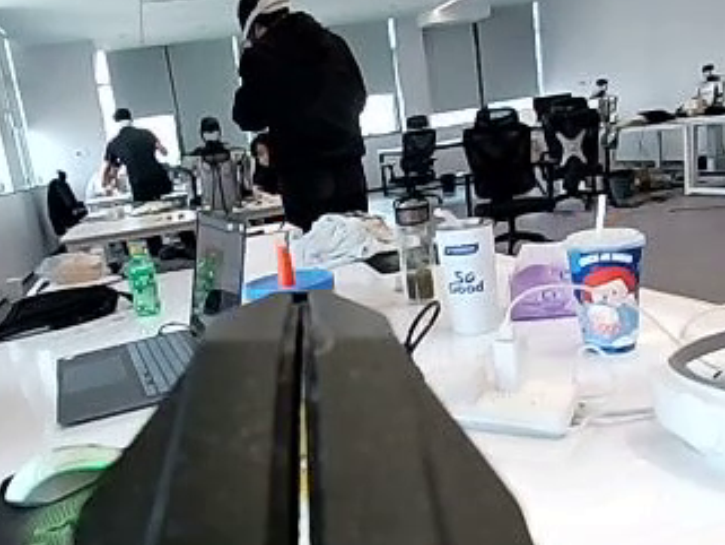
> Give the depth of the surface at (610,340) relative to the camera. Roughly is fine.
92 centimeters
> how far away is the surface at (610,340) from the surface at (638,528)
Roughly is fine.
39 centimeters
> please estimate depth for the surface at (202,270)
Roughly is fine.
116 centimeters
